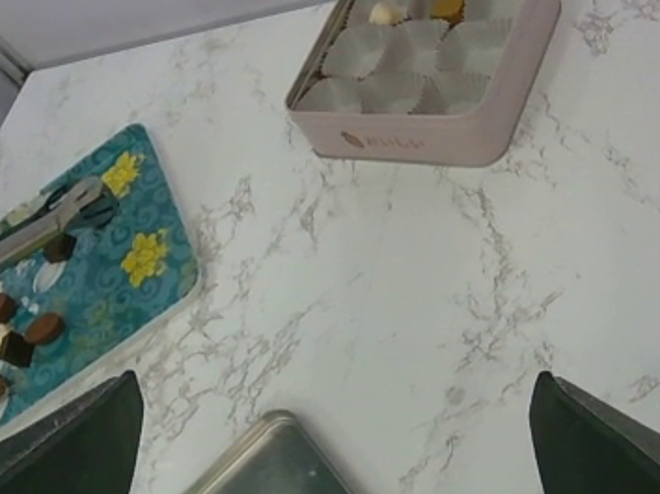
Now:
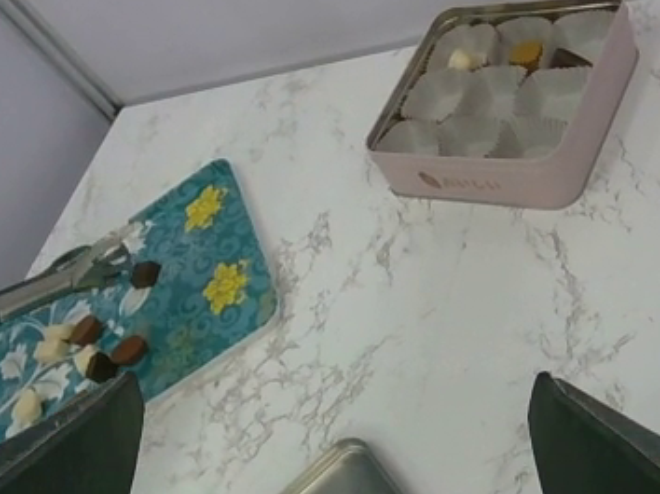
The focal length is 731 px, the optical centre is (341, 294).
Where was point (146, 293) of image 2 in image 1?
[61, 267]
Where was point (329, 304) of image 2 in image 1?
[252, 272]
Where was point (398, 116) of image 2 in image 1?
[318, 74]
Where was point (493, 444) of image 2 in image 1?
[423, 409]
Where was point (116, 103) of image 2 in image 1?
[24, 67]
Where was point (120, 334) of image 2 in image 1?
[34, 312]
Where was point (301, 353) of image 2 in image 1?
[225, 324]
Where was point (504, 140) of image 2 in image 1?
[427, 96]
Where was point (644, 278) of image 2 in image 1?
[570, 234]
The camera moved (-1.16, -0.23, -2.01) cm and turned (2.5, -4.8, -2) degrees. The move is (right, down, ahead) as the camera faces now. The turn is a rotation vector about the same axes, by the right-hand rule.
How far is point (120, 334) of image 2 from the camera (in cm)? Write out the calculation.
Match in image 1: (34, 312)
Lens distortion: small
Corrected for the turn = (34, 312) rotated by (-2.5, 4.8, 2) degrees = (102, 334)
Shift in x = 102 − 120 = -18 px
Pixels from centre = 102 − 341 = -239 px
Depth = (focal length × move right − pixels from centre × move ahead) ÷ shift = (731 × (-1.16) − (-239) × (-2.01)) ÷ (-18) = (-847.96 − 480.39) ÷ (-18) = -1328.35 ÷ (-18) = 73.8 cm
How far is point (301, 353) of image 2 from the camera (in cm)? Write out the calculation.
Match in image 1: (225, 324)
Lens distortion: small
Corrected for the turn = (225, 324) rotated by (-2.5, 4.8, 2) degrees = (285, 353)
Shift in x = 285 − 301 = -16 px
Pixels from centre = 285 − 341 = -56 px
Depth = (focal length × move right − pixels from centre × move ahead) ÷ shift = (731 × (-1.16) − (-56) × (-2.01)) ÷ (-16) = (-847.96 − 112.56) ÷ (-16) = -960.52 ÷ (-16) = 60.0 cm
